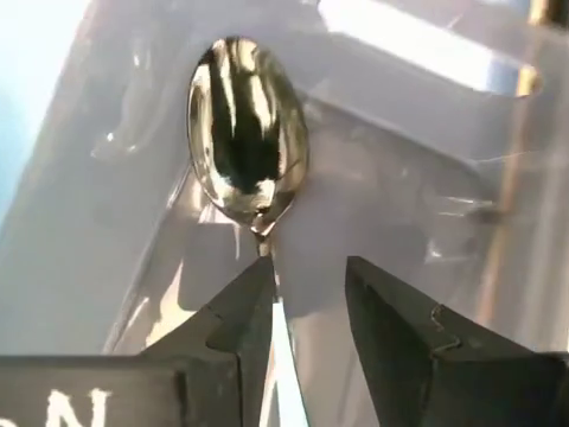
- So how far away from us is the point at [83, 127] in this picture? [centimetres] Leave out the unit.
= 16.2
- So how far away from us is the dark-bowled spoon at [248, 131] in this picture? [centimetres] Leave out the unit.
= 13.1
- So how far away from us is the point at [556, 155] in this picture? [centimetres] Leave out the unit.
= 15.5
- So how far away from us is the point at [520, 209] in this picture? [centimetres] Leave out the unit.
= 15.9
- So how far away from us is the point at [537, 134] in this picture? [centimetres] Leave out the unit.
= 15.6
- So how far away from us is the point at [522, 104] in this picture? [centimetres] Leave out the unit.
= 16.0
